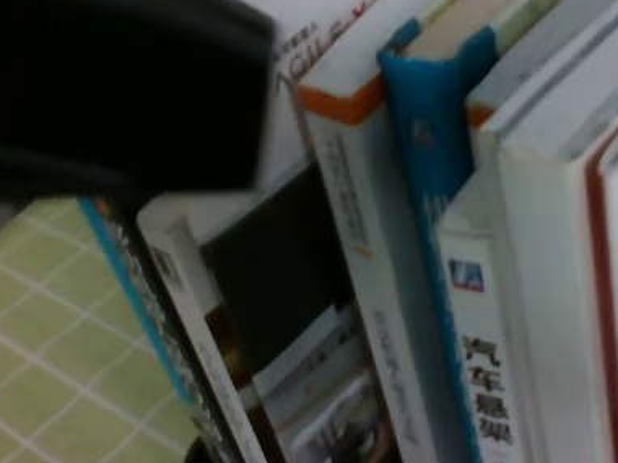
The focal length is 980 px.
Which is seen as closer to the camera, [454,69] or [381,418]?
[454,69]

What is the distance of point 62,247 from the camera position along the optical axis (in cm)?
61.5

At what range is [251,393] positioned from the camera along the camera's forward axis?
0.27m

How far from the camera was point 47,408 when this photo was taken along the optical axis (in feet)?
1.72

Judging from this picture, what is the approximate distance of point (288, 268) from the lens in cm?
25.8

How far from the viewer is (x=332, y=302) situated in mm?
274

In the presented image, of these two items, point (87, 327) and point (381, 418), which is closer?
point (381, 418)

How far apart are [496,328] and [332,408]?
4.08 inches

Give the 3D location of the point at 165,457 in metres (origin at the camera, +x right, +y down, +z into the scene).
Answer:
(-0.070, 0.111, 0.485)

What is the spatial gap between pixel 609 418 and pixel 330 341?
0.10 metres

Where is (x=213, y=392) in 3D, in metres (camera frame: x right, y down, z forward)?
(-0.029, 0.050, 0.305)

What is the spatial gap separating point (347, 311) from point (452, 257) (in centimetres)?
8.7

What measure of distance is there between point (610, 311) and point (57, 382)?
0.41 m

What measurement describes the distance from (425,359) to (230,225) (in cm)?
6.7

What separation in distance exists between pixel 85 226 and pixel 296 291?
387 millimetres

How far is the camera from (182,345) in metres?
0.29

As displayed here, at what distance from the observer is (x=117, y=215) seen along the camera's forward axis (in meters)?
0.26

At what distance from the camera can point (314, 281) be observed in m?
0.27

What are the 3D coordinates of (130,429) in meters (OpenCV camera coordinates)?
(-0.090, 0.100, 0.501)

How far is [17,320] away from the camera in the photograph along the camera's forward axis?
577 millimetres

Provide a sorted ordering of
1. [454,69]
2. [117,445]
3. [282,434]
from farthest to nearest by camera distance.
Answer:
[117,445]
[282,434]
[454,69]

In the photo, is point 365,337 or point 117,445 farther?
point 117,445

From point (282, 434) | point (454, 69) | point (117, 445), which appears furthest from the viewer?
point (117, 445)
